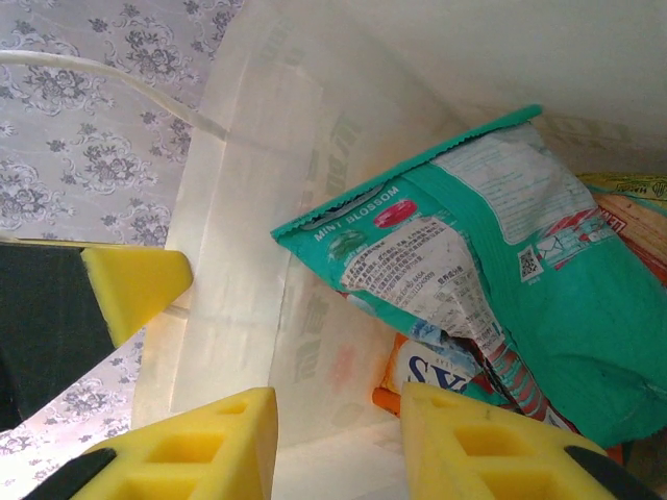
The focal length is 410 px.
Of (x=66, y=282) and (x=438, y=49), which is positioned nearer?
(x=66, y=282)

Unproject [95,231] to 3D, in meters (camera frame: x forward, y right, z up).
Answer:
(0.427, -0.253, 0.020)

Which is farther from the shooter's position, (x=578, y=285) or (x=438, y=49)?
(x=438, y=49)

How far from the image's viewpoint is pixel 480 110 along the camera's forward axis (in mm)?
220

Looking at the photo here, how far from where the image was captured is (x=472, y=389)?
0.186 metres

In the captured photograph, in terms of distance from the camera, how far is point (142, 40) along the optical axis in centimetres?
38.4

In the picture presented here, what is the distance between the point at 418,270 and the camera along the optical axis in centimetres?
14.8

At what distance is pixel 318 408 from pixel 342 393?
19 mm

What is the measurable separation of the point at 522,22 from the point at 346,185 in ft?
0.344

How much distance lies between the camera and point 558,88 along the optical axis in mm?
166

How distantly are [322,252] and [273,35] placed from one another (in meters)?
0.089

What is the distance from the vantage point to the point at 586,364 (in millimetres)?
152

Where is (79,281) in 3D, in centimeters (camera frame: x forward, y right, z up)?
(13.1, -8.3, -1.0)

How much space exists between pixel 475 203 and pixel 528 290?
0.128 feet

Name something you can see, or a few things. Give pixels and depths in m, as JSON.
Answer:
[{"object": "teal packet", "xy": [500, 282], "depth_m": 0.152}]

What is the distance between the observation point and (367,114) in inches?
8.08

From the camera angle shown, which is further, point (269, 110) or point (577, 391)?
point (269, 110)

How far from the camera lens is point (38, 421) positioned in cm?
47.3
